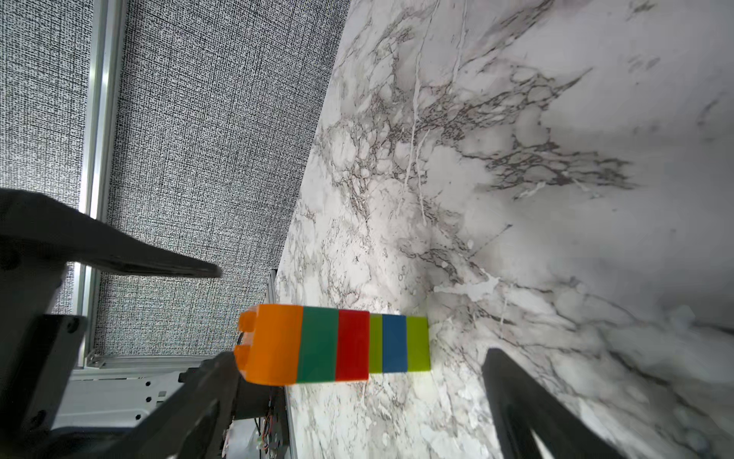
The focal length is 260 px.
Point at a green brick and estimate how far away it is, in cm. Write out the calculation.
Location: (319, 330)
Endpoints: (300, 344), (337, 346)
Span in the image = sqrt((337 - 300)^2 + (346 - 344)^2) = 37 px
Actual span ≈ 2.0 cm
Distance from the camera = focal length * actual span / span in the image = 260 * 2.0 / 37 = 14.1 cm
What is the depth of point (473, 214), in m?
0.16
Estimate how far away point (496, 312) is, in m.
0.14
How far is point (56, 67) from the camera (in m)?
0.46
